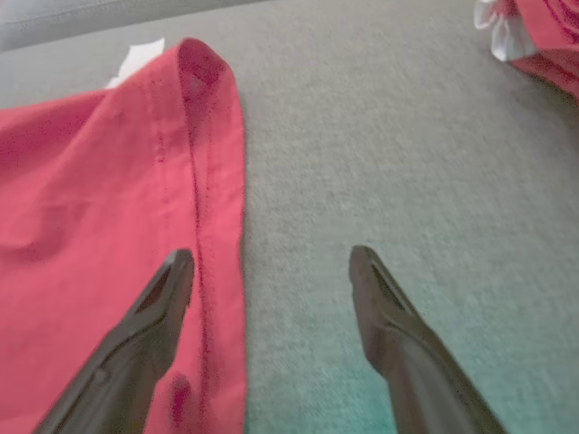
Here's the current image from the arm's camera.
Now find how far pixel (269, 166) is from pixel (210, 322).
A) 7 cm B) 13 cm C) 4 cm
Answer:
A) 7 cm
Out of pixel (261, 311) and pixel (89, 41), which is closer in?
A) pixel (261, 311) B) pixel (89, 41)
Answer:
A) pixel (261, 311)
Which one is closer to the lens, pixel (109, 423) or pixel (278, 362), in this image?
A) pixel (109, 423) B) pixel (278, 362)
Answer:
A) pixel (109, 423)
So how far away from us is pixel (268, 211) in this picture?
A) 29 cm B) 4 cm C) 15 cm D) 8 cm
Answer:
C) 15 cm
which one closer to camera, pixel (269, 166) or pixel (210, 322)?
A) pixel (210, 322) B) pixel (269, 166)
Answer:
A) pixel (210, 322)
